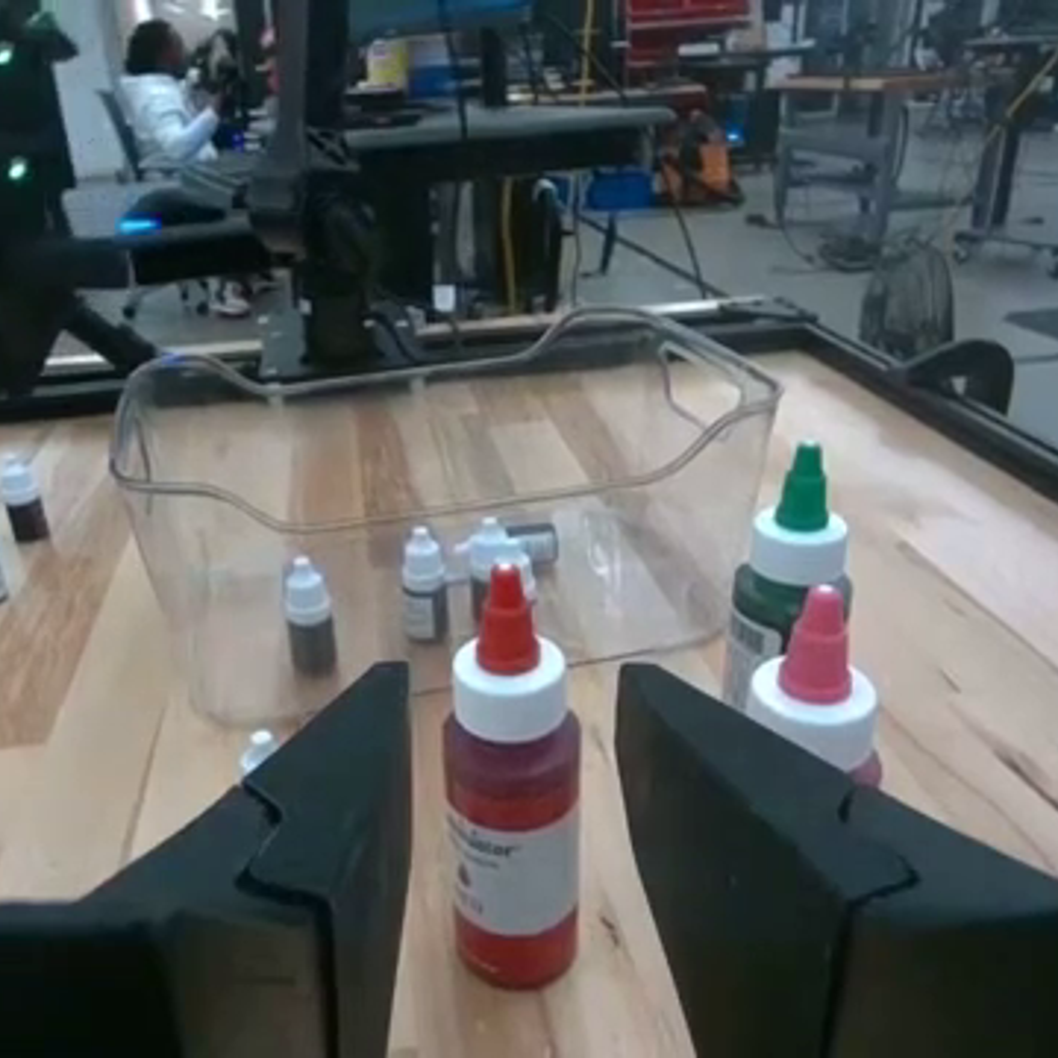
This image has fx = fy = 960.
**Suppose the camera faces due south. Is the cap at (815, 671) on the east or west side of the red-capped bottle at (515, 739)?
Options: west | east**
west

**If a robot mixed up left and right and fetched what it thought was the left one of the cap at (815, 671) and the red-capped bottle at (515, 739) in this image, which would it bring, the red-capped bottle at (515, 739) or the cap at (815, 671)?
Options: the red-capped bottle | the cap**
the cap

